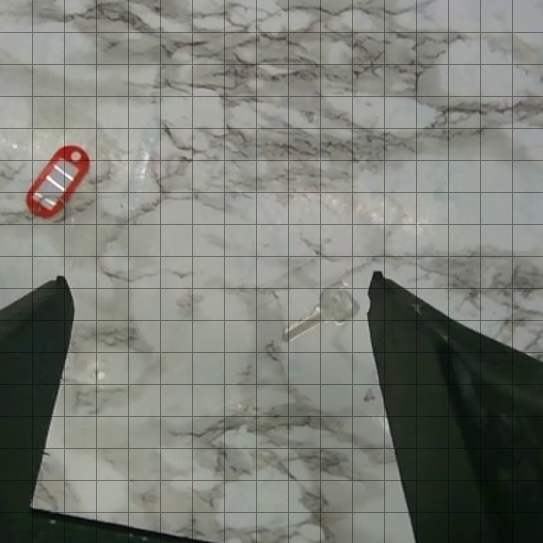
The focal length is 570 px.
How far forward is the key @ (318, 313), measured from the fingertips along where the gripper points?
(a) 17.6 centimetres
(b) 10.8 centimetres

b

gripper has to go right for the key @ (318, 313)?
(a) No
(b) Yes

b

